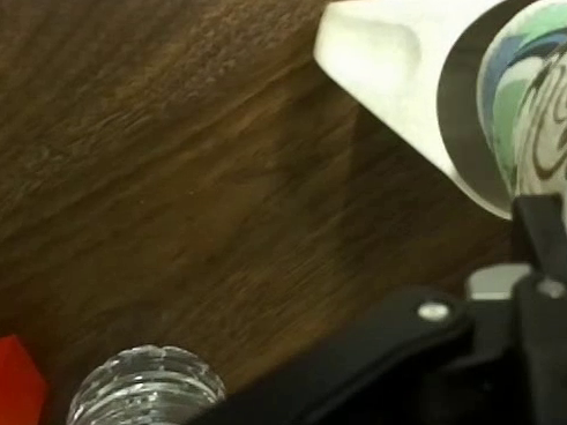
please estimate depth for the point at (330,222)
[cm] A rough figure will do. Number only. 37
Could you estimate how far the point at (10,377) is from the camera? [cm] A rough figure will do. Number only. 35
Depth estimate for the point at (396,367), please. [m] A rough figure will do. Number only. 0.11
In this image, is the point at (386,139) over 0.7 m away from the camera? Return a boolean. False
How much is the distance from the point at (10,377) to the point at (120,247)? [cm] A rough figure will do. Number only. 6
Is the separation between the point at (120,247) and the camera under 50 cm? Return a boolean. True
